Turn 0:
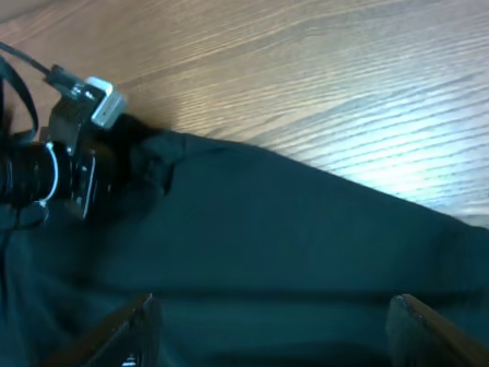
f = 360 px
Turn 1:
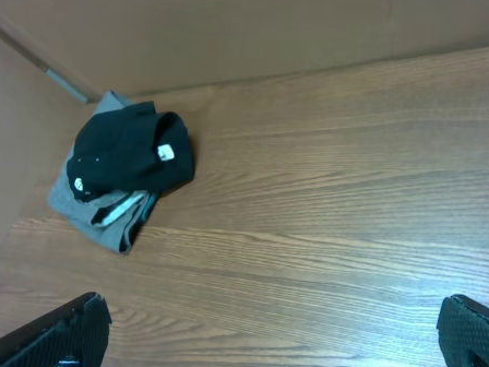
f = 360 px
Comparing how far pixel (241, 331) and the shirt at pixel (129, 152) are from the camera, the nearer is pixel (241, 331).
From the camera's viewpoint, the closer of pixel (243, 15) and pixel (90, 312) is pixel (90, 312).
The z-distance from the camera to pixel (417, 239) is 49.5 cm.
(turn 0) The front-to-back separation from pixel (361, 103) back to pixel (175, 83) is 9.9 cm.
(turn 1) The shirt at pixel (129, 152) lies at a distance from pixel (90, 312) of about 66.4 cm.
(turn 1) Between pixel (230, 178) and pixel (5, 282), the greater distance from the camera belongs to pixel (5, 282).
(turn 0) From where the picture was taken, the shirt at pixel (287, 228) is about 37.5 cm away.
